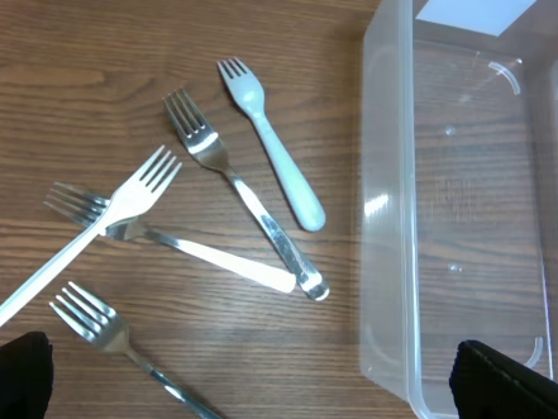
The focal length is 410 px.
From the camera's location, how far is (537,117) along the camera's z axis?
39.4 centimetres

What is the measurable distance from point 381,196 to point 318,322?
0.339 feet

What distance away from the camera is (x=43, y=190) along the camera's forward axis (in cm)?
28.8

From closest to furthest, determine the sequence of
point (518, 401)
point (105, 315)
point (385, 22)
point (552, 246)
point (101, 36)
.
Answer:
1. point (518, 401)
2. point (105, 315)
3. point (385, 22)
4. point (101, 36)
5. point (552, 246)

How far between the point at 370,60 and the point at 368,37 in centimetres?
2.8

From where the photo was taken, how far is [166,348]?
0.922 ft

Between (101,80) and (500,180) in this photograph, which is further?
(500,180)

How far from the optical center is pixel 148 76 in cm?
32.5

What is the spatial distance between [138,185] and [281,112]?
0.428 ft

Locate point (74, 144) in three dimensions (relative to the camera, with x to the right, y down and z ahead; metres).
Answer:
(-0.155, -0.049, 0.300)

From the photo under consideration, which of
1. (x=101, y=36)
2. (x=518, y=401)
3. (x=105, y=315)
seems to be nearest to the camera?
(x=518, y=401)

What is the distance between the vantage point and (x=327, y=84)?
1.171 feet

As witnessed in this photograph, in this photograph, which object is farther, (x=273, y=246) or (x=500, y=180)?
(x=500, y=180)

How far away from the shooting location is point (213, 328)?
291 mm

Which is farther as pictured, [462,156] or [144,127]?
[462,156]

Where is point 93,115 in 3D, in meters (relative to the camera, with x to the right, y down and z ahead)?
(-0.144, -0.072, 0.308)

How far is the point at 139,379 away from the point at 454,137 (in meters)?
0.322

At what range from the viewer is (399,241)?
244 millimetres

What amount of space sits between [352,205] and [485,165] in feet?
0.433

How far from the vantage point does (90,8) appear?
32.8cm

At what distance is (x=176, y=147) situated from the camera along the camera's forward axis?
1.036 ft

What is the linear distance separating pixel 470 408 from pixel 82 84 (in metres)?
0.327

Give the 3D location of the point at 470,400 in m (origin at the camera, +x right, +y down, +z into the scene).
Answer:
(0.041, 0.041, 0.091)
